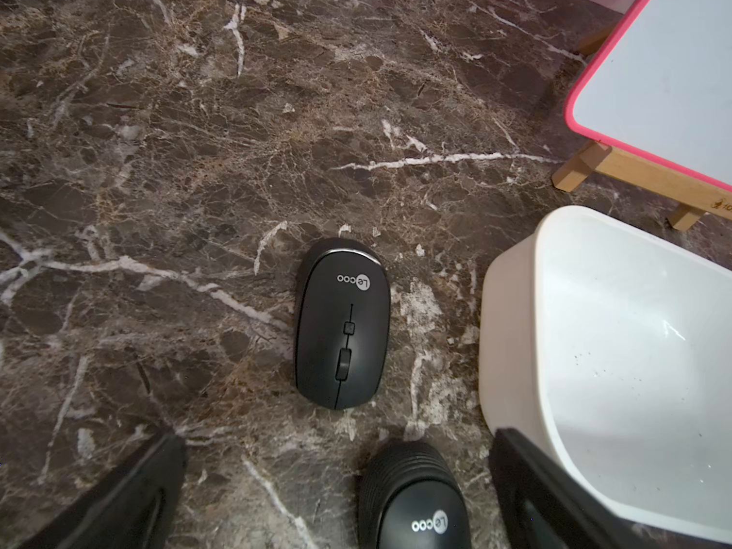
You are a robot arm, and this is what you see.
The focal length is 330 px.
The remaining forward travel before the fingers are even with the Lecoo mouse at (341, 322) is 8.8 centimetres.
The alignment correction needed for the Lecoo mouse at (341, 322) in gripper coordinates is 0.2 centimetres to the right and 2.6 centimetres down.
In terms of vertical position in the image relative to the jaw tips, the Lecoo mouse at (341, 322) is further up.
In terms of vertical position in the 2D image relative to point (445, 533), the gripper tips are further up.
